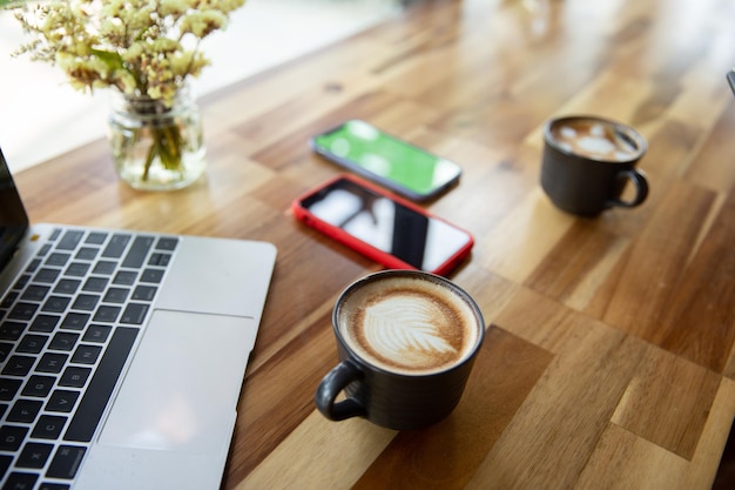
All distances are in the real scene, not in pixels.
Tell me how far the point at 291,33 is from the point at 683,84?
3.78ft

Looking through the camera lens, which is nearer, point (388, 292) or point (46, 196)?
point (388, 292)

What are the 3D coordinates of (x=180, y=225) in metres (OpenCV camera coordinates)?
(-0.23, -0.02, 0.76)

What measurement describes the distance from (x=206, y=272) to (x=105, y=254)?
0.38 feet

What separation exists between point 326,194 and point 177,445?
0.39 metres

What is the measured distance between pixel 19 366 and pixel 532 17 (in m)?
1.26

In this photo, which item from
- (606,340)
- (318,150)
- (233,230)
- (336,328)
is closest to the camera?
(336,328)

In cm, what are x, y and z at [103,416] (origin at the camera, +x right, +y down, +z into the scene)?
(-22, 14, 52)

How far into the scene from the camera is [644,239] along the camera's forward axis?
0.78 meters

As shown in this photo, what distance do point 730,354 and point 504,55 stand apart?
30.5 inches

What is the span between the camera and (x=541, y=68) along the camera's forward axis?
3.90ft

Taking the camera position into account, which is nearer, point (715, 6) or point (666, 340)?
point (666, 340)

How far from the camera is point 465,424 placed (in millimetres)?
549

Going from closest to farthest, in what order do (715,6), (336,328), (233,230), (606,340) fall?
(336,328) → (606,340) → (233,230) → (715,6)

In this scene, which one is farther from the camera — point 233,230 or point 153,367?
point 233,230

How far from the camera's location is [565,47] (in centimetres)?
128

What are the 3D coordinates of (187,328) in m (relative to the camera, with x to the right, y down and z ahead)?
(-0.18, 0.08, 0.60)

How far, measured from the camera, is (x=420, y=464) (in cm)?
52

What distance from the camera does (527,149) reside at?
3.10ft

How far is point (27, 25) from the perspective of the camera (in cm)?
63

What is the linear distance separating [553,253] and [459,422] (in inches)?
11.3

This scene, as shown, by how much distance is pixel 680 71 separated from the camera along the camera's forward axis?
121 cm

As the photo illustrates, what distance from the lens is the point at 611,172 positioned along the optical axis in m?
0.75
